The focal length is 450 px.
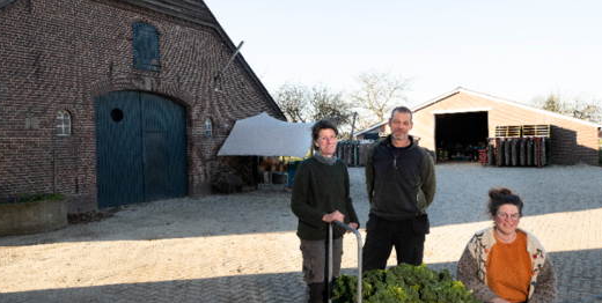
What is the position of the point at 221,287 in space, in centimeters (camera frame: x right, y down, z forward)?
(-97, 166, 540)

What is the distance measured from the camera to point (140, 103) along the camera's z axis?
511 inches

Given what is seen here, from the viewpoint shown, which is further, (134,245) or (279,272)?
(134,245)

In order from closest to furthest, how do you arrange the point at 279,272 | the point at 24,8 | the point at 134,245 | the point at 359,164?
1. the point at 279,272
2. the point at 134,245
3. the point at 24,8
4. the point at 359,164

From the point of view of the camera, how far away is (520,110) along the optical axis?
25706 mm

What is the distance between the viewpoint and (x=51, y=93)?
409 inches

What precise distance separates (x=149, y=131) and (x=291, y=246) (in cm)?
747

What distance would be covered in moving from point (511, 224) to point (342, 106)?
1282 inches

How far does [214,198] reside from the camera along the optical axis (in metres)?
14.1

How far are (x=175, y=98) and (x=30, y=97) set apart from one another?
4.47 meters

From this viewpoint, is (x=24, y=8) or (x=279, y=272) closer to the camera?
(x=279, y=272)

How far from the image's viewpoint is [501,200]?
10.2 feet

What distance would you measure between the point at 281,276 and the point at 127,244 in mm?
3475

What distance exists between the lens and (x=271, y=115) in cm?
1787

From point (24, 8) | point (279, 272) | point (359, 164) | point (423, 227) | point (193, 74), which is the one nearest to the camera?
point (423, 227)

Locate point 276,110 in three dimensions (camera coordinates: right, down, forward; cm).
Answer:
(-100, -164, 1796)

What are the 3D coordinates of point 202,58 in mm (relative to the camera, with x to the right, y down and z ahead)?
(-3267, -3067, 14728)

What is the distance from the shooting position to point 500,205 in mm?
3090

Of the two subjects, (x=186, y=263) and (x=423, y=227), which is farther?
(x=186, y=263)

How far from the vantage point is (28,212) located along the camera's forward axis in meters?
8.89

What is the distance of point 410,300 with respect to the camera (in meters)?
2.74

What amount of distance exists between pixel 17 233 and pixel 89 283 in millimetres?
4366

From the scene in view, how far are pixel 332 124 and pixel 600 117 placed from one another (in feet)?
195
